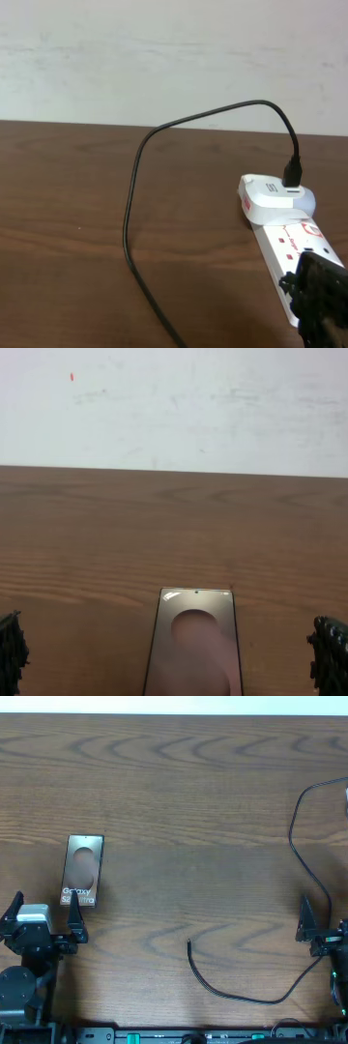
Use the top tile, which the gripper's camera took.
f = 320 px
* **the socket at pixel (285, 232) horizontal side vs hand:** right
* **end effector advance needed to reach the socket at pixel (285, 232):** 20 centimetres
